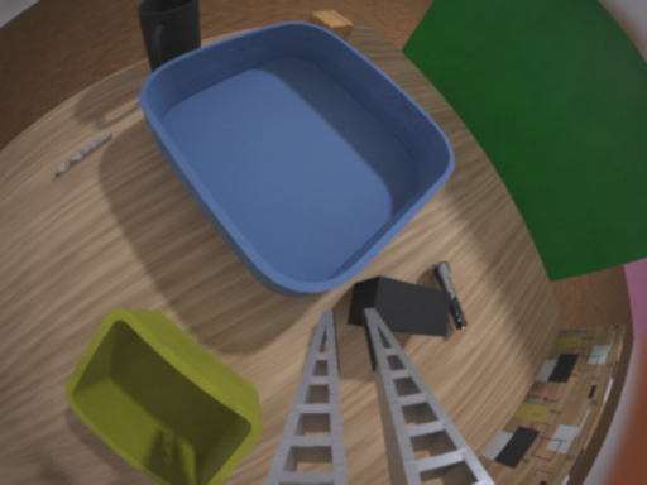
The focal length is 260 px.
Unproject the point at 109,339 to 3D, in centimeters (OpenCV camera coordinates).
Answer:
(-15.0, 6.8, 13.3)

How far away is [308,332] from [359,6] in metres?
2.474

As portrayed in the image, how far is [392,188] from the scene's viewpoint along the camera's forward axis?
294 mm

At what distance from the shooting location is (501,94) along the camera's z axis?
1.419 feet

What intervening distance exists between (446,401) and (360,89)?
1.316 feet

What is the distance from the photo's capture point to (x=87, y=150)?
0.660ft

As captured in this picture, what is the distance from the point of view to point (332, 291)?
0.248 meters

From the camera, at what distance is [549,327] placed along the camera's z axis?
0.331 metres

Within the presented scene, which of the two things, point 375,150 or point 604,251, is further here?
point 604,251

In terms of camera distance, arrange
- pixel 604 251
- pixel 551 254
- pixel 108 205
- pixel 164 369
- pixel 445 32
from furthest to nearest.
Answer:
1. pixel 551 254
2. pixel 445 32
3. pixel 604 251
4. pixel 108 205
5. pixel 164 369

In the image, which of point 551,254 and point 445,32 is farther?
point 551,254

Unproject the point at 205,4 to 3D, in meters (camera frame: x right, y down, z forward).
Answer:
(-0.821, -1.654, 1.161)

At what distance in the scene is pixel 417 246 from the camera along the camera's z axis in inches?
11.29

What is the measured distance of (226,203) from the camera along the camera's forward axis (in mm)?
238

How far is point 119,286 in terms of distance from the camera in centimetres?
19.2

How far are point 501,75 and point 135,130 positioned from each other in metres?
0.677

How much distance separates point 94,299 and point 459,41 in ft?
2.616
